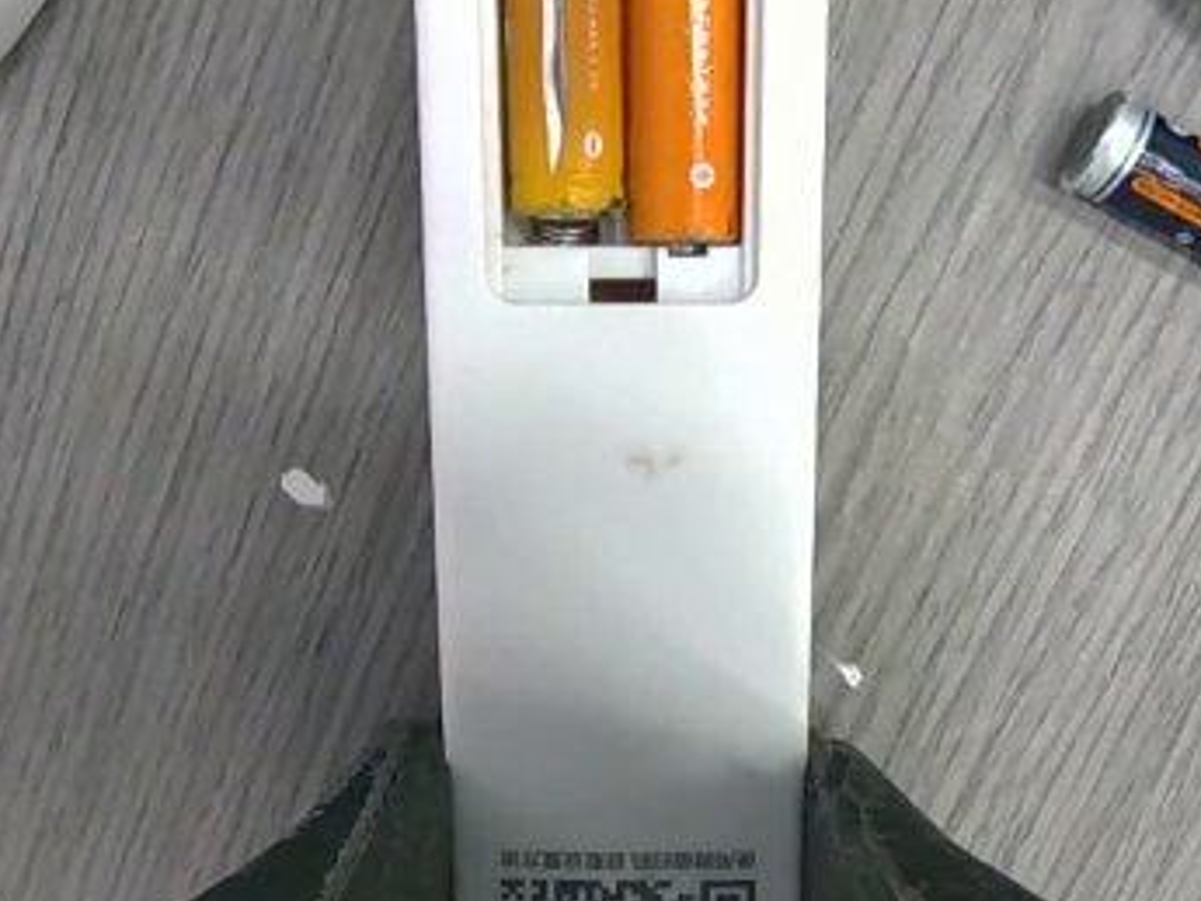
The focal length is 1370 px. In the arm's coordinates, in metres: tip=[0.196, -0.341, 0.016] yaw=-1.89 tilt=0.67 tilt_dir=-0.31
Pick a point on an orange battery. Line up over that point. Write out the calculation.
Orange battery: pixel (670, 203)
Going straight down, the gripper lands at: (630, 759)
Gap right in the image ≈ 0.003 m
Gap up in the image ≈ 0.057 m
Image right, in the arm's axes = (cos(yaw), sin(yaw)) = (cos(-1.89), sin(-1.89)) = (-0.314, -0.949)
Image up, in the arm's axes = (-sin(yaw), cos(yaw)) = (0.949, -0.314)
Move = gap right × image right + gap up × image up = 0.003 × (-0.314, -0.949) + 0.057 × (0.949, -0.314) = (0.053, -0.021) m
Goal = tip + move = (0.196, -0.341) + (0.053, -0.021) = (0.249, -0.362) m
Length of the move = √(0.053² + (-0.021)²) = 0.057 m
Lined up before the move (within 0.02 m)? 0.057 ≥ 0.02, so no
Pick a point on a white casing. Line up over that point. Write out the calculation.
White casing: pixel (624, 447)
Going straight down, the gripper lands at: (630, 759)
Gap right in the image ≈ -0.001 m
Gap up in the image ≈ 0.035 m
Image right, in the arm's axes = (cos(yaw), sin(yaw)) = (cos(-1.89), sin(-1.89)) = (-0.314, -0.949)
Image up, in the arm's axes = (-sin(yaw), cos(yaw)) = (0.949, -0.314)
Move = gap right × image right + gap up × image up = -0.001 × (-0.314, -0.949) + 0.035 × (0.949, -0.314) = (0.034, -0.010) m
Goal = tip + move = (0.196, -0.341) + (0.034, -0.010) = (0.230, -0.351) m
Length of the move = √(0.034² + (-0.010)²) = 0.035 m
Lined up before the move (within 0.02 m)? 0.035 ≥ 0.02, so no
